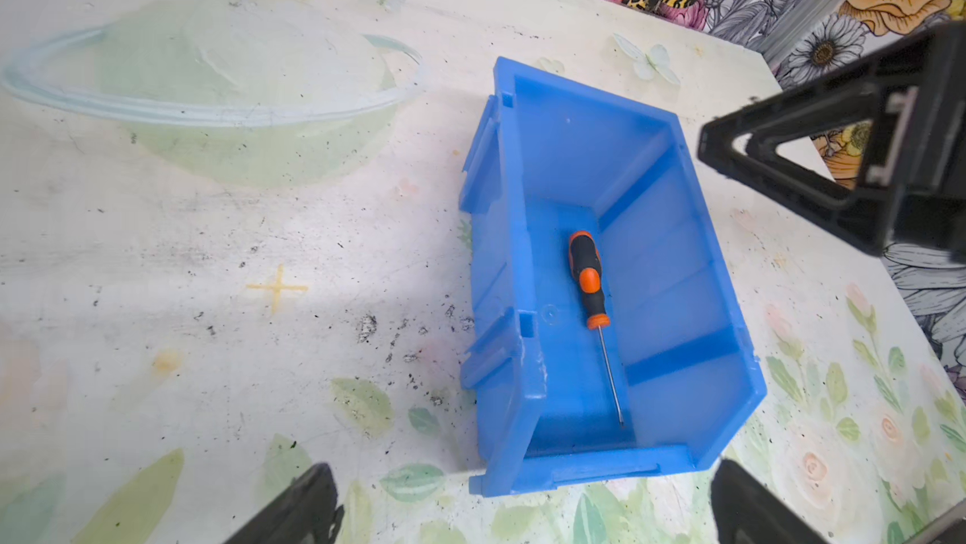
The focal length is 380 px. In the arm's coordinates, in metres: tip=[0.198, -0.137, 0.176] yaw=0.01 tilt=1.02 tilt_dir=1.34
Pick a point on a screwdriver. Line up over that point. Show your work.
Screwdriver: pixel (583, 248)
Going straight down, the gripper lands at: (418, 496)
Error right in the picture ≈ 0.112 m
Error up in the picture ≈ 0.174 m
Picture right, in the arm's axes = (cos(yaw), sin(yaw)) = (cos(0.01), sin(0.01)) = (1.000, 0.010)
Picture up, in the arm's axes = (-sin(yaw), cos(yaw)) = (-0.010, 1.000)
Move = error right * picture right + error up * picture up = 0.112 * (1.000, 0.010) + 0.174 * (-0.010, 1.000) = (0.110, 0.175) m
New position = tip + move = (0.198, -0.137) + (0.110, 0.175) = (0.308, 0.038) m
Distance to move = sqrt(0.110^2 + 0.175^2) = 0.207 m
Lined up before moving (within 0.02 m)? 0.207 >= 0.02, so no
